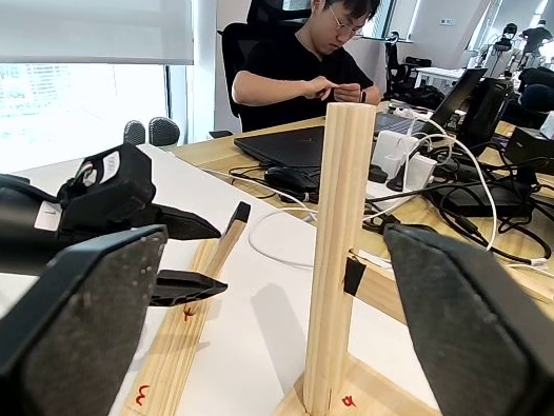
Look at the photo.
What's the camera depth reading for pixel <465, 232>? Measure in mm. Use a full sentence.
From the look of it, pixel <465, 232> is 546 millimeters from the camera.

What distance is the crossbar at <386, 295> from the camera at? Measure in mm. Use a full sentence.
From where the picture was taken, the crossbar at <386, 295> is about 197 millimeters away.

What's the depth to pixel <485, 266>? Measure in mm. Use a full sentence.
Seen from the camera, pixel <485, 266> lies at a depth of 67 millimeters.

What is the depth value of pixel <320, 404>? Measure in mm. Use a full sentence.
From where the picture was taken, pixel <320, 404> is about 224 millimeters away.

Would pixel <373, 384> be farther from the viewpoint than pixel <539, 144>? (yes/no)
No.

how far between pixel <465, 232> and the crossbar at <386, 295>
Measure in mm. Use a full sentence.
Going straight from pixel <465, 232> to the crossbar at <386, 295> covers 430 millimeters.

